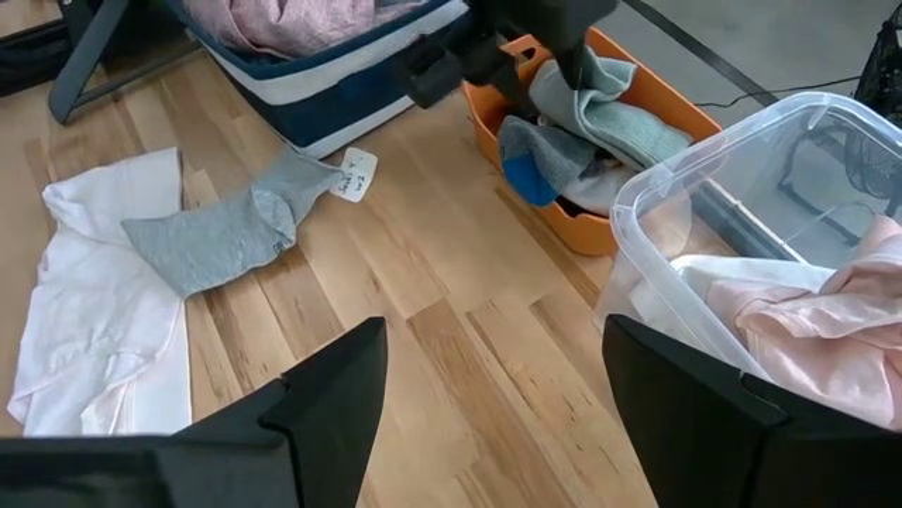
If the grey-green cloth seen at [227, 233] slid sideways at a constant speed, which way, right or left, would get it out of the photo later?
right
Is the white cloth seen at [85, 311] closest to the right or left edge of the photo?
left
